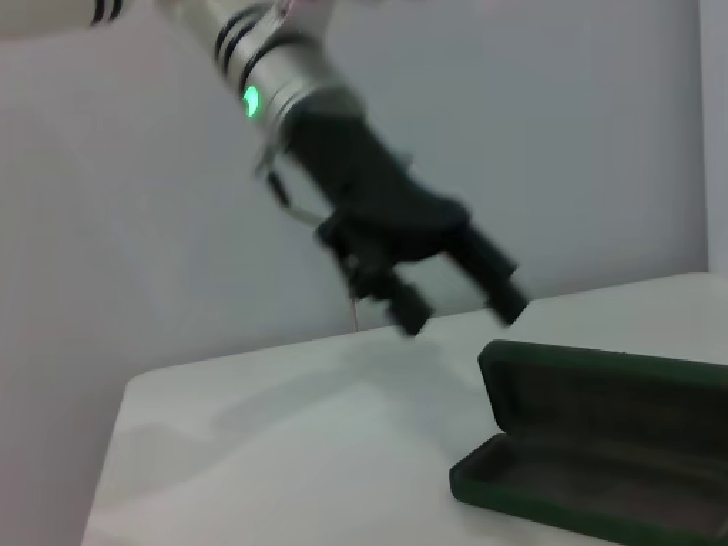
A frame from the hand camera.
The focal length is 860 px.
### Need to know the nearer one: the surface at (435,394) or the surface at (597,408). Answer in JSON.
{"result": "surface at (597,408)"}

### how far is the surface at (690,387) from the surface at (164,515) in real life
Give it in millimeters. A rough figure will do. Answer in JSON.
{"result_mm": 328}

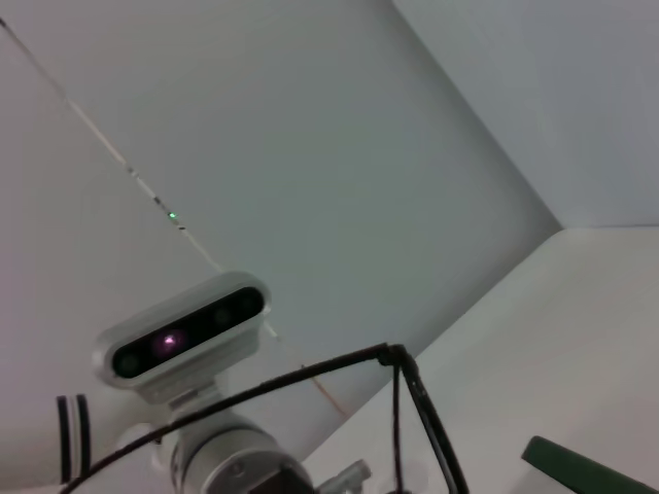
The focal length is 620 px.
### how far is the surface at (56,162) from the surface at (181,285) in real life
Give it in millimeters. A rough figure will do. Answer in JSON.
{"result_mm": 184}

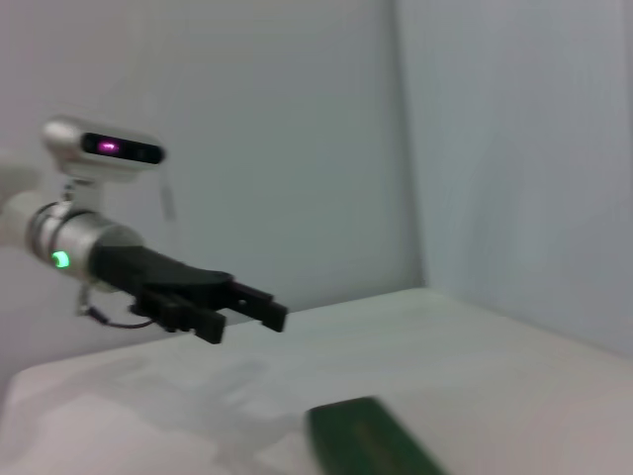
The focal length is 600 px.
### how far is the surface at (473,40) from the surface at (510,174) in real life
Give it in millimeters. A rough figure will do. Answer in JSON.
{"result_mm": 170}

